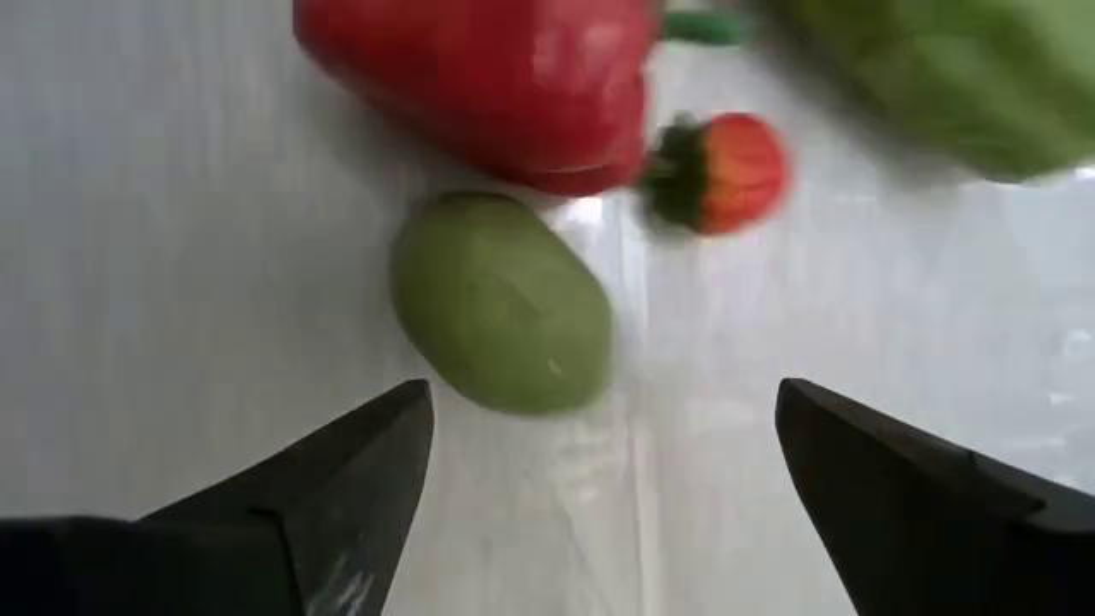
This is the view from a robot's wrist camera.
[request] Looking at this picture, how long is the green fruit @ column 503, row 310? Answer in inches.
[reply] 2.5 inches.
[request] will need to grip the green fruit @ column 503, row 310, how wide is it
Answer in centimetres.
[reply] 4.5 centimetres.
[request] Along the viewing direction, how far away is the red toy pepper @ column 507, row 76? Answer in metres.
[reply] 0.103 metres.
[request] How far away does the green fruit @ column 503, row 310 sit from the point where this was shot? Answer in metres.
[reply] 0.129 metres.
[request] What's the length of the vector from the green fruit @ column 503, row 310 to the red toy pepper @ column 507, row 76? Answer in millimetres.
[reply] 51 millimetres.
